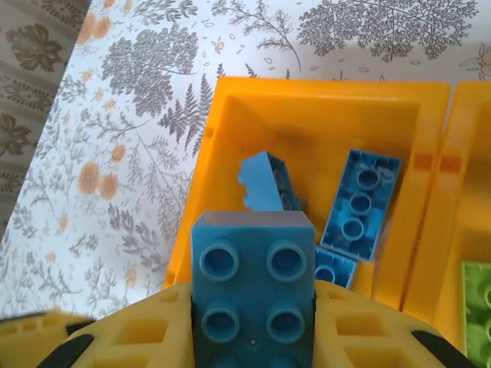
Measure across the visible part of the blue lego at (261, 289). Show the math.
Actual span ≈ 3.0 cm
Edges: (192, 289), (314, 289)
Apparent span = 314 − 192 = 122 px
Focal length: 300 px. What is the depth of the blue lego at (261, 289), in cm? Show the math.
Depth = focal length × actual span / apparent span = 300 × 3.0 / 122 = 7.4 cm
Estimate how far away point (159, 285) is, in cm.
27.9
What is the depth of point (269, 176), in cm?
17.6
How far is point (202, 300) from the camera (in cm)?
7.6
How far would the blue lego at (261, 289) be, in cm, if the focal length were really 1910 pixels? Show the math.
Depth = focal length × actual span / apparent span = 1910 × 3.0 / 122 = 47.0 cm
